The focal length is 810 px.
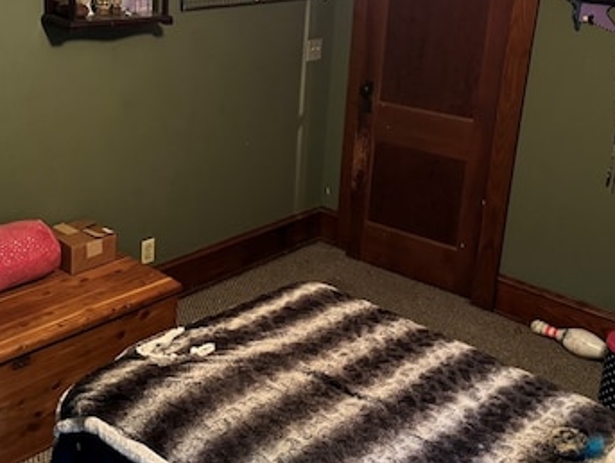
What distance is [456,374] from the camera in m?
2.43

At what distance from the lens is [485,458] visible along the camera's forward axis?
6.82 feet

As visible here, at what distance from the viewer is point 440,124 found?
13.1 feet

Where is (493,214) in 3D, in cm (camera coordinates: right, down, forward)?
(90, -9, 394)

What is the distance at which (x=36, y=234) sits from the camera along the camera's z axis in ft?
9.72

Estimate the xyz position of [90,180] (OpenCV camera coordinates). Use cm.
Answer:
(-90, -21, 337)

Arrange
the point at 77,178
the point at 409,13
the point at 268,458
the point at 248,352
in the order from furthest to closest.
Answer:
the point at 409,13 > the point at 77,178 > the point at 248,352 > the point at 268,458

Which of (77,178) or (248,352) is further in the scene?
(77,178)

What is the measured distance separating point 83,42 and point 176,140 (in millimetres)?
703

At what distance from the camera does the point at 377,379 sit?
237cm

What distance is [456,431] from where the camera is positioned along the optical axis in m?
2.17

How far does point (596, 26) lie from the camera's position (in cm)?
343

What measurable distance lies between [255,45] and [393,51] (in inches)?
27.7

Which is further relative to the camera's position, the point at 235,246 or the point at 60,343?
the point at 235,246

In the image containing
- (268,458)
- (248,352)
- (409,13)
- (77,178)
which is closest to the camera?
(268,458)

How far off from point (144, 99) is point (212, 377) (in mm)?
1587

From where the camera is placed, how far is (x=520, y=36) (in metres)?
3.63

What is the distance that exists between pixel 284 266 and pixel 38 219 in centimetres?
154

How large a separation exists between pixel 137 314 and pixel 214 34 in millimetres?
1396

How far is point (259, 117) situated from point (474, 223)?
1193mm

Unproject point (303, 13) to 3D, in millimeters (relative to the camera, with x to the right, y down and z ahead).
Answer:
(-19, -1117, 4098)

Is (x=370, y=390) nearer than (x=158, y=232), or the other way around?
(x=370, y=390)

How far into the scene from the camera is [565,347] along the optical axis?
3.74 metres
